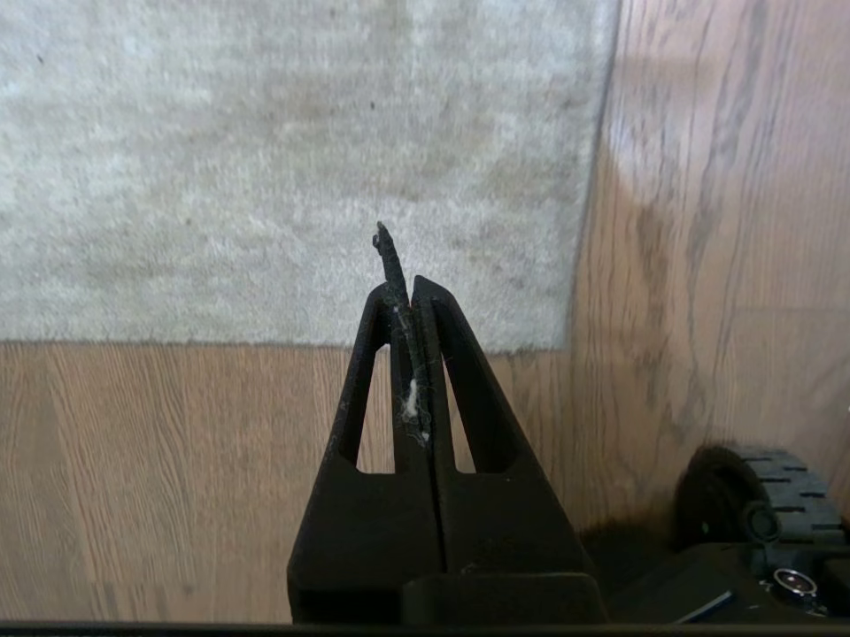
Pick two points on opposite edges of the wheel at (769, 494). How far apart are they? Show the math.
Real span ~ 12.4 cm
Edges: (675, 496), (826, 493)
Span in pixels = sqrt((826 - 675)**2 + (496 - 493)**2) = 151 px
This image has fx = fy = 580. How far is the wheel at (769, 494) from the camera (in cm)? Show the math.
Distance from the camera = focal length * real span / span in pixels = 580 * 12.4 / 151 = 47.6 cm
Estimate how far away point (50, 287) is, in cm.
50.4
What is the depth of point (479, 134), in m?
0.455
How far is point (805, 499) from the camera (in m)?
0.444
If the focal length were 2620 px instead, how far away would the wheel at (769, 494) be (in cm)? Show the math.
Distance from the camera = focal length * real span / span in pixels = 2620 * 12.4 / 151 = 215.2 cm
